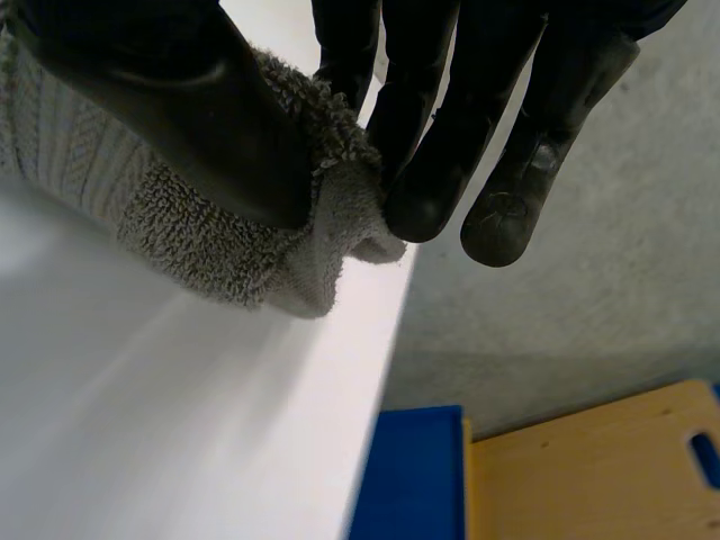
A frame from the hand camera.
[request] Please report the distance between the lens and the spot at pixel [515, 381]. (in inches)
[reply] 37.6 inches from the camera.
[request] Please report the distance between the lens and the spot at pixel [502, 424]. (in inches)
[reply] 42.8 inches from the camera.
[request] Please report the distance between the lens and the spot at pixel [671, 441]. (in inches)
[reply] 33.0 inches from the camera.
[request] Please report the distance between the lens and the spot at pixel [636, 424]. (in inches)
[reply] 35.2 inches from the camera.
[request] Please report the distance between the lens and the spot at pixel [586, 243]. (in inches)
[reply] 26.7 inches from the camera.
